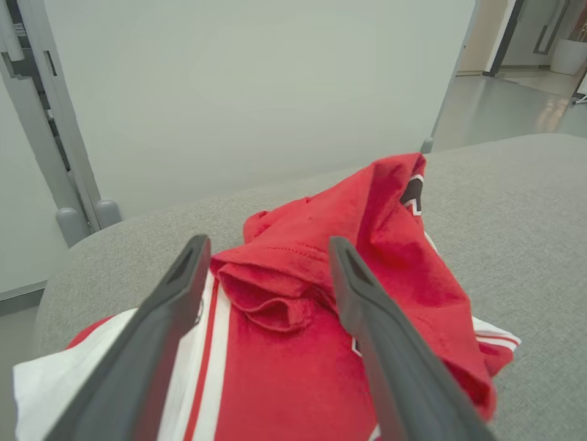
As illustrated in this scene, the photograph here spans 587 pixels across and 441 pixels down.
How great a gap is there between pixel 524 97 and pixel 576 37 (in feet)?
5.28

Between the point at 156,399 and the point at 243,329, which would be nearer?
the point at 156,399

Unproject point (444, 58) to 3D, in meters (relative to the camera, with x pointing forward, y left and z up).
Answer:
(0.867, -0.415, 0.447)

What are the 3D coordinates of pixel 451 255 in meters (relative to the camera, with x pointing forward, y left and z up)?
(0.309, -0.152, -0.034)

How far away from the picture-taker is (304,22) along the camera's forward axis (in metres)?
0.60

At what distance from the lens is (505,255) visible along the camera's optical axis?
316mm

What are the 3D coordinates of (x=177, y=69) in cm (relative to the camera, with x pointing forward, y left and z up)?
(51.3, 20.8, 27.1)

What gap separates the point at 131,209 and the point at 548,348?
65.0cm

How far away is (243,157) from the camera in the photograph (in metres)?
0.68

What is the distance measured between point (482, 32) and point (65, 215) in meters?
3.96

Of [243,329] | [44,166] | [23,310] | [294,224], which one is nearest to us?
[243,329]

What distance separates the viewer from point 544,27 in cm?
348.5

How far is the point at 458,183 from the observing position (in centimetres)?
44.1

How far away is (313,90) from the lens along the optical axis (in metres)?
0.69

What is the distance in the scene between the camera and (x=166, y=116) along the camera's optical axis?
54.4cm

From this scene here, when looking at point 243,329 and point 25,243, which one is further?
point 25,243

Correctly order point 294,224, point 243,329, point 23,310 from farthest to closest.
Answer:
point 23,310 > point 294,224 > point 243,329

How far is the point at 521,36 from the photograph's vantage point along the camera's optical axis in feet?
11.11

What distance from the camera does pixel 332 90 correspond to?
71.9 centimetres

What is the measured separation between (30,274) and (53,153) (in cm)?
27.3

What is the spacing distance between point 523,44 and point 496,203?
4249mm

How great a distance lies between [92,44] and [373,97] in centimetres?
64.3

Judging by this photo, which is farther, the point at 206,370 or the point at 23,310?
the point at 23,310
